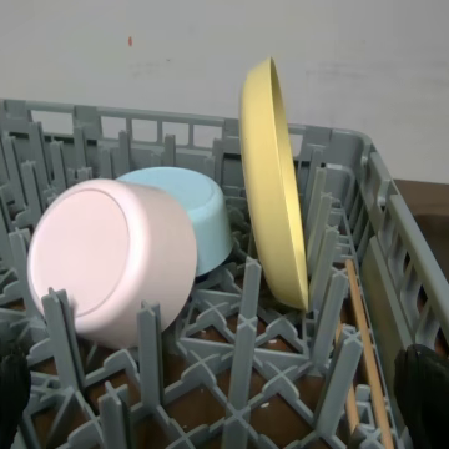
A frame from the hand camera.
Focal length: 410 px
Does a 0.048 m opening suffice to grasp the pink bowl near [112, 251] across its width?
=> No.
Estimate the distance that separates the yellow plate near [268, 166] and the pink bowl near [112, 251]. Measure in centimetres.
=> It comes to 10.6 cm.
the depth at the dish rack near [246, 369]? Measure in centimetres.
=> It's 23.1 cm away.
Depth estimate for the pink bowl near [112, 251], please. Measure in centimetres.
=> Approximately 24.6 cm.
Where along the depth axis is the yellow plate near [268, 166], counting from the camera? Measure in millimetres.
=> Its depth is about 223 mm.
